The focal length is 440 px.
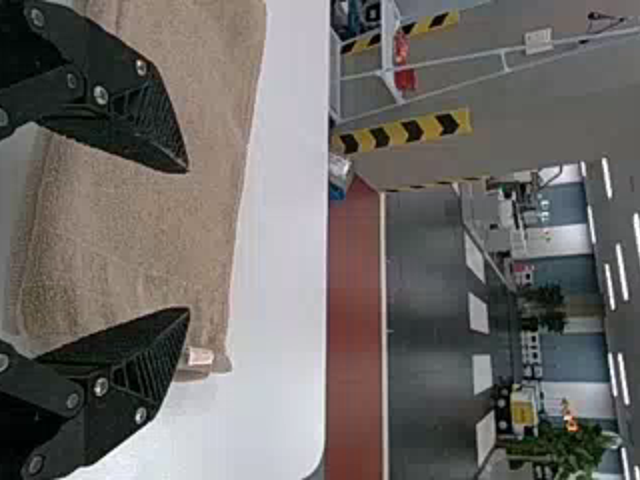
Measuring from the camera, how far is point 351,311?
262.5 centimetres

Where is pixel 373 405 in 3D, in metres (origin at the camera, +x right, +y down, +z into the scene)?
(0.344, 1.062, 2.779)

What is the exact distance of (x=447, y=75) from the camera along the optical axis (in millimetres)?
2295

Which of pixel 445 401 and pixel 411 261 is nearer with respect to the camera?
pixel 411 261

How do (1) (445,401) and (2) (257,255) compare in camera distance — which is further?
(1) (445,401)

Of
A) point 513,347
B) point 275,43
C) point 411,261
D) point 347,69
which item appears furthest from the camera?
point 513,347

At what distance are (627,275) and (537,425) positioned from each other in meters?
3.631

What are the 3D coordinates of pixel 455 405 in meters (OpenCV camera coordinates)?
(1.565, 1.909, 4.934)

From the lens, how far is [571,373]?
12561 millimetres

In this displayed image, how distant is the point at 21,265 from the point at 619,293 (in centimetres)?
1183.9

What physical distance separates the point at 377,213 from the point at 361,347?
1007mm

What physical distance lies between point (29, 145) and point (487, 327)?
8398 mm

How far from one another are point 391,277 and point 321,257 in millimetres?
2852

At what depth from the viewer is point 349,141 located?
251.6cm

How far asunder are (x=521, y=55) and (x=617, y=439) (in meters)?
10.726

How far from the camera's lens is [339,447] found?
2309 millimetres

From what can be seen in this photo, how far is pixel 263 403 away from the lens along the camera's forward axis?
17.68 inches

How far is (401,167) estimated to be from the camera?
8.873 feet

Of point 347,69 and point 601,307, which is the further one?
point 601,307

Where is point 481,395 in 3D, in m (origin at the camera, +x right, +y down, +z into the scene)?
(2.493, 2.398, 6.569)

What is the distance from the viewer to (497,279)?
10029 mm

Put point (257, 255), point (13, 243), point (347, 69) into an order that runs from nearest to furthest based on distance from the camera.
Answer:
point (13, 243)
point (257, 255)
point (347, 69)

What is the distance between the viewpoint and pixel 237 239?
438mm
